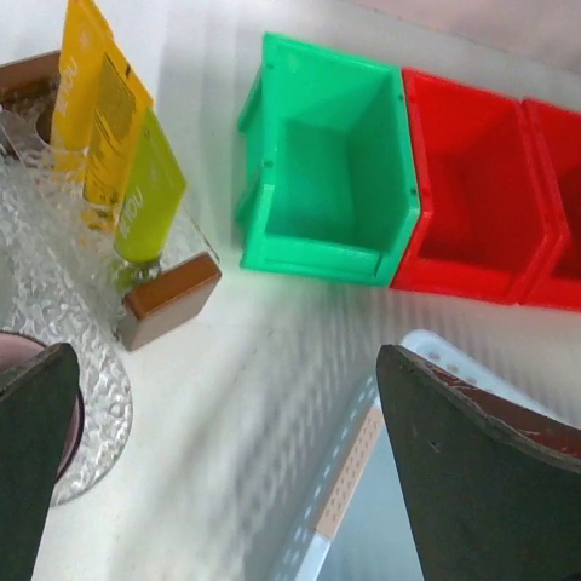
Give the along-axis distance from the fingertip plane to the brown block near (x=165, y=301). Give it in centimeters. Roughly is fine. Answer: approximately 11 centimetres
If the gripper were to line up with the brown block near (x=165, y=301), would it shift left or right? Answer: left
